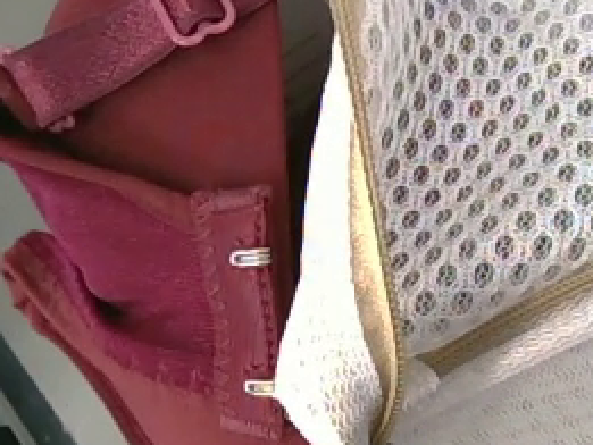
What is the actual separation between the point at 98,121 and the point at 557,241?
0.241 feet

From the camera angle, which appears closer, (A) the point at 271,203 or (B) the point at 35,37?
(A) the point at 271,203

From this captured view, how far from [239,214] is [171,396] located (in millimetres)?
37

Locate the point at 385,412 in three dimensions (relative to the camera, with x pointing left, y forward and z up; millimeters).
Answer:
(-13, 124, -27)

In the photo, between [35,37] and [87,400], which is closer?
[87,400]

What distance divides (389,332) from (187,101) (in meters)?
0.048

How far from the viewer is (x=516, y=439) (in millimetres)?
162

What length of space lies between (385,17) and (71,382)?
28.8cm

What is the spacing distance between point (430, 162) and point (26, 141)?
64mm

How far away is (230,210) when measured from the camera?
133 millimetres

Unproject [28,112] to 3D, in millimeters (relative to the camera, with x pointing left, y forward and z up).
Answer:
(41, 144, 16)

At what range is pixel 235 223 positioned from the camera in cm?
13.3

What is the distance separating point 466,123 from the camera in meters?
0.138

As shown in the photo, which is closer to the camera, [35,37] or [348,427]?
[348,427]

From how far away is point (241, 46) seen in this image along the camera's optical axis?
0.139 metres

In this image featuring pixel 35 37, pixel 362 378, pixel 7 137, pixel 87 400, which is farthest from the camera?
pixel 35 37

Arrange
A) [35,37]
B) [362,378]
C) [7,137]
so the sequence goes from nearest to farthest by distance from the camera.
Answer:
[362,378] < [7,137] < [35,37]

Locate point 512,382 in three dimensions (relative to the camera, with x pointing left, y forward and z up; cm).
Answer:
(-3.9, 15.8, -2.9)

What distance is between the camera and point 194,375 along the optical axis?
14.4 cm

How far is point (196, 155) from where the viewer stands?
0.139m

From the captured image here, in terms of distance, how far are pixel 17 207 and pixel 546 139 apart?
0.322m

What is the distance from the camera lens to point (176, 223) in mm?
139

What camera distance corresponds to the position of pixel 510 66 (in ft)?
0.463
